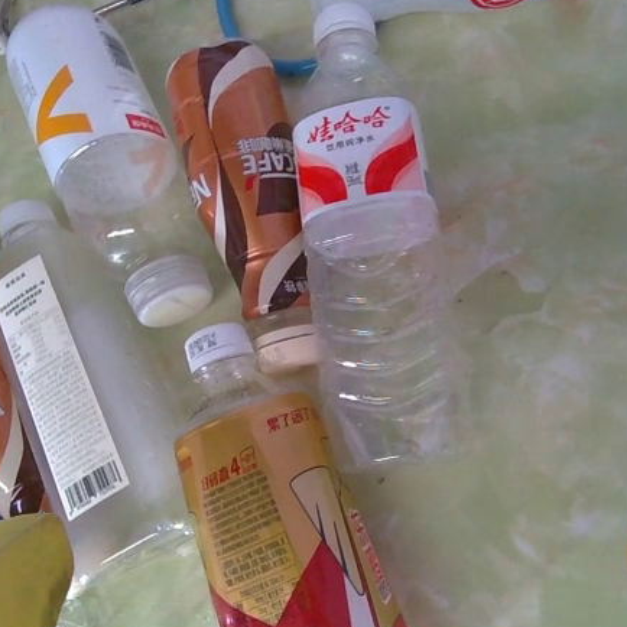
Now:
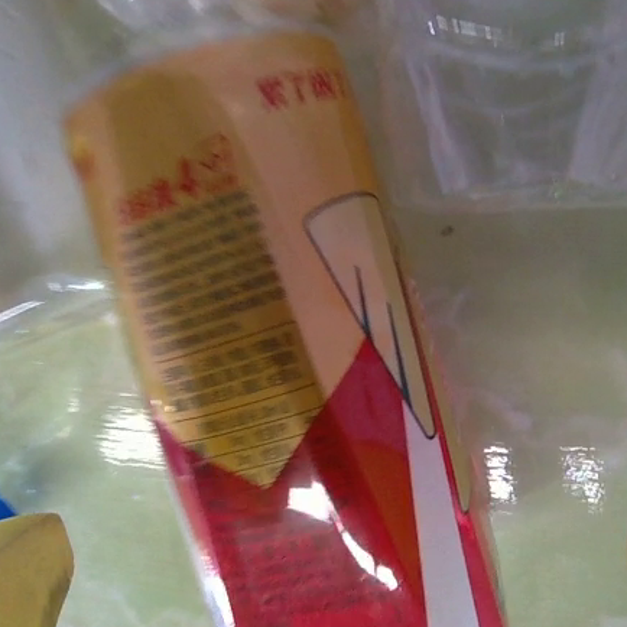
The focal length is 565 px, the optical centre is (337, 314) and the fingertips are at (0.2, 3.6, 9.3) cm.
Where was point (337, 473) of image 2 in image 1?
[309, 614]
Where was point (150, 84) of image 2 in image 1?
[220, 426]
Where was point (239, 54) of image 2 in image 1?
[257, 409]
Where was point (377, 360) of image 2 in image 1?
[328, 551]
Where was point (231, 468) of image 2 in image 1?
[256, 616]
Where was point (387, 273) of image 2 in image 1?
[333, 506]
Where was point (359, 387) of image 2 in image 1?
[318, 566]
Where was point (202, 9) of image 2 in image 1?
[243, 383]
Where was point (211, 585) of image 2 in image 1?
out of view
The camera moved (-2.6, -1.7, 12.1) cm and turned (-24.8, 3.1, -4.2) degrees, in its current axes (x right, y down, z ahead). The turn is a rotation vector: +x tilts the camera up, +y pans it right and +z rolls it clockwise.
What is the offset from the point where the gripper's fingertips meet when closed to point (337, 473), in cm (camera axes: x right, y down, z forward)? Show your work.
Same point in image 1: (309, 614)
Lens distortion: small
Corrected for the turn = (309, 614) rotated by (24.8, -3.1, 4.2) degrees = (272, 343)
Disparity in y = 343 − 473 = -130 px
Pixels from centre = 343 − 314 = 29 px
Depth = (focal length × move down − pixels from centre × move ahead) / disparity = (565 × (-1.7) − 29 × 12.1) / (-130) = (-960.5 − 350.9) / (-130) = -1311.4 / (-130) = 10.1 cm
Right of the camera = (x − centre x) × depth / focal length = (337 − 337) × 10.1 / 565 = 0.0 cm
Down from the camera = (y − centre y) × depth / focal length = (473 − 314) × 10.1 / 565 = 2.8 cm
From the fingertips = (right, down, depth) − fingertips = (0.0, 2.8, 10.1) − (0.2, 3.6, 9.3) = (-0.2, -0.8, 0.8) cm
Would the fingertips close on that exact spot? maybe
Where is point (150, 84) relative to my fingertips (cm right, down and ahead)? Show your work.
Same point in image 1: (220, 426)
Lens distortion: small
Corrected for the turn = (220, 426) rotated by (24.8, -3.1, 4.2) degrees = (187, 167)
Disparity in y = 167 − 84 = 83 px
Pixels from centre = 167 − 314 = -147 px
Depth = (focal length × move down − pixels from centre × move ahead) / disparity = (565 × (-1.7) − (-147) × 12.1) / 83 = (-960.5 − (-1778.7)) / 83 = 818.2 / 83 = 9.9 cm
Right of the camera = (x − centre x) × depth / focal length = (150 − 337) × 9.9 / 565 = -3.3 cm
Down from the camera = (y − centre y) × depth / focal length = (84 − 314) × 9.9 / 565 = -4.0 cm
From the fingertips = (right, down, depth) − fingertips = (-3.3, -4.0, 9.9) − (0.2, 3.6, 9.3) = (-3.5, -7.6, 0.6) cm
Would the fingertips close on that exact spot? no
